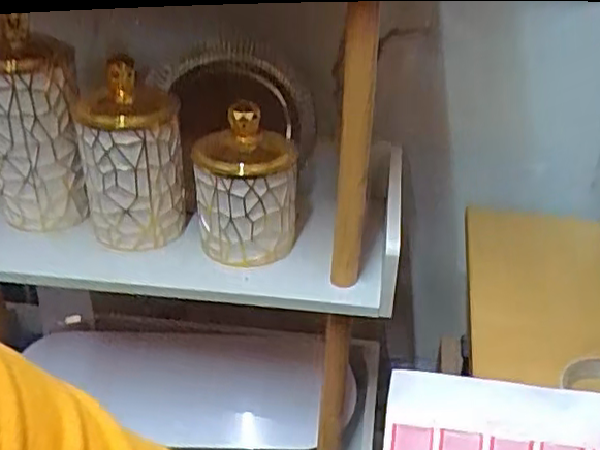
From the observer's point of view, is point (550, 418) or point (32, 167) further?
point (32, 167)

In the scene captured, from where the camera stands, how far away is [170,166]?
767 mm

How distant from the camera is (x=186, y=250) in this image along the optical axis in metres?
0.77

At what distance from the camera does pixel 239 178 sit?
2.273 ft

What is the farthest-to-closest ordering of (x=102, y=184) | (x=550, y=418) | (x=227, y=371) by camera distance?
(x=227, y=371) → (x=102, y=184) → (x=550, y=418)

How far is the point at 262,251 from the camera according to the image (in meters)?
0.71

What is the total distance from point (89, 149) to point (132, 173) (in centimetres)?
5.5

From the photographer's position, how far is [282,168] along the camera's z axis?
0.74m

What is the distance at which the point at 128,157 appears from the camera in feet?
2.37

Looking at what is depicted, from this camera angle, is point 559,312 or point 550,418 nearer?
point 550,418

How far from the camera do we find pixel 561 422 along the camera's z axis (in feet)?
1.54

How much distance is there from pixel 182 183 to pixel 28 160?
0.545 ft

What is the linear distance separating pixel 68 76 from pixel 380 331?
634 mm

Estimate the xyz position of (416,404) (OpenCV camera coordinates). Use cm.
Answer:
(8.3, 12.8, 48.3)

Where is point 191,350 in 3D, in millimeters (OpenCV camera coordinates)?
(-154, 178, 974)

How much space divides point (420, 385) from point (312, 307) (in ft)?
0.69

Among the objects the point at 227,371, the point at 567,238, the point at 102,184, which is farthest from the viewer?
the point at 227,371

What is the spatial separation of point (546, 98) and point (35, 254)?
24.91 inches

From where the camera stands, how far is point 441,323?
3.346 ft

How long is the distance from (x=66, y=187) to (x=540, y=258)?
0.57 m

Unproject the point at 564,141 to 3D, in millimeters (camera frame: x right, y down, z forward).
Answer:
(357, -112, 905)

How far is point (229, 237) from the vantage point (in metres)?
0.72
